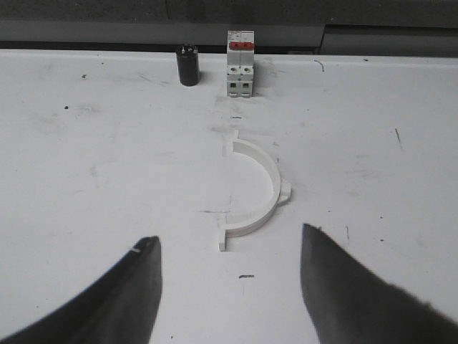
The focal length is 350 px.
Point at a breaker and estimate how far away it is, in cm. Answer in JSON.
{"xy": [240, 41], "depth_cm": 46.0}
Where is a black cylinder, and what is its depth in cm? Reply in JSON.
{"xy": [187, 53], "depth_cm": 47.5}
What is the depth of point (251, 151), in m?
0.431
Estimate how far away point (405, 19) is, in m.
0.487
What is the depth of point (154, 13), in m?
0.500
